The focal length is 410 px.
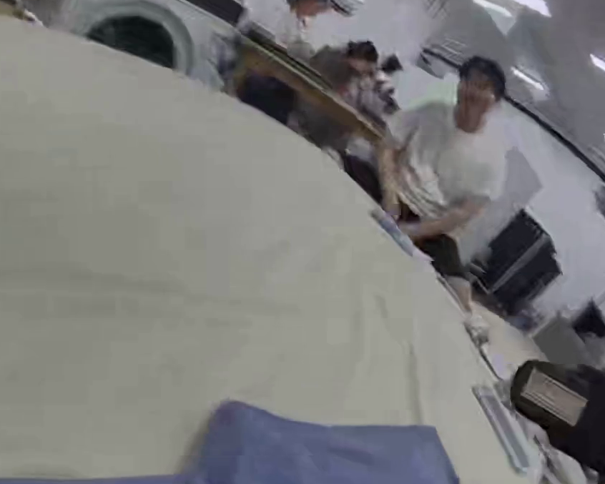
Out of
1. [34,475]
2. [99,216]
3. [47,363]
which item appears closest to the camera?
[34,475]

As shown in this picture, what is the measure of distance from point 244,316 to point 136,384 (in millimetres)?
121

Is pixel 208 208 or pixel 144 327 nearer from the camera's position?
pixel 144 327

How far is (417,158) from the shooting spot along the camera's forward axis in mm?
1649

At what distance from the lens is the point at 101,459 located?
13.6cm

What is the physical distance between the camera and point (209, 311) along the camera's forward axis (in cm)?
26.9

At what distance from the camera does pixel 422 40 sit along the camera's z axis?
6.63 m

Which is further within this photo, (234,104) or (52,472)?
(234,104)

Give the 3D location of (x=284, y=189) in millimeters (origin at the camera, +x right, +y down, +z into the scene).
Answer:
(-27, -84, 649)

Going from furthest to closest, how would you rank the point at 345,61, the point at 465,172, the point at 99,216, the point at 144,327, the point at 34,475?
the point at 345,61 → the point at 465,172 → the point at 99,216 → the point at 144,327 → the point at 34,475

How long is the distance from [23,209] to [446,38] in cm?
819.9

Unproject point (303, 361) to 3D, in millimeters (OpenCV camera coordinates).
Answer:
(3, 90, 303)

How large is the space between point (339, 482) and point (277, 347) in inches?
4.32

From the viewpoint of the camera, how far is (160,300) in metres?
0.24

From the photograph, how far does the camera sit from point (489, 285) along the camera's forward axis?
577.2cm

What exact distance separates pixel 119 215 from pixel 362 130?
5.685ft

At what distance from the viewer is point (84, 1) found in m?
1.02

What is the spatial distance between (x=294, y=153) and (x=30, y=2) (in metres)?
1.06

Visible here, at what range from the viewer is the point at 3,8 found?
1.10 m

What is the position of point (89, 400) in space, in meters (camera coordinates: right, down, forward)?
(-0.093, 0.070, 0.153)

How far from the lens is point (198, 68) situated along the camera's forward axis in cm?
137.8

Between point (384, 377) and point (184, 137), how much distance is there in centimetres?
40.2

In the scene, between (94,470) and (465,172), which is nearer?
(94,470)
